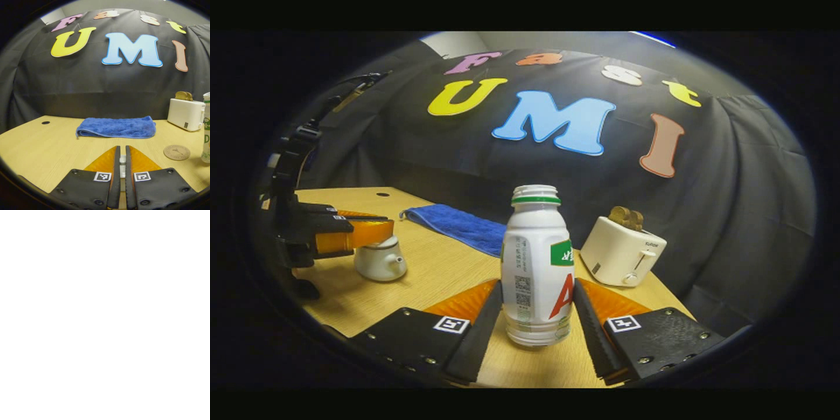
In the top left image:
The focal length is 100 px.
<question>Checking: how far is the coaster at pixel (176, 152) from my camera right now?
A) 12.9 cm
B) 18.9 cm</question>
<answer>B</answer>
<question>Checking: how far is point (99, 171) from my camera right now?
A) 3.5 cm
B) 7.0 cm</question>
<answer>B</answer>
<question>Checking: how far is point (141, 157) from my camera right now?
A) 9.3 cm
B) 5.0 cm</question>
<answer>A</answer>
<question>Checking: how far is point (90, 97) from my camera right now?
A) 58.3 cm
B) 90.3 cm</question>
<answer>A</answer>
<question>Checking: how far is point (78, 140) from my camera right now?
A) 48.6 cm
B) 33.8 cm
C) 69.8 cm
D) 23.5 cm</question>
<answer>B</answer>
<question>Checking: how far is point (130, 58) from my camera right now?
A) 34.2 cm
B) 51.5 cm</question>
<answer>B</answer>
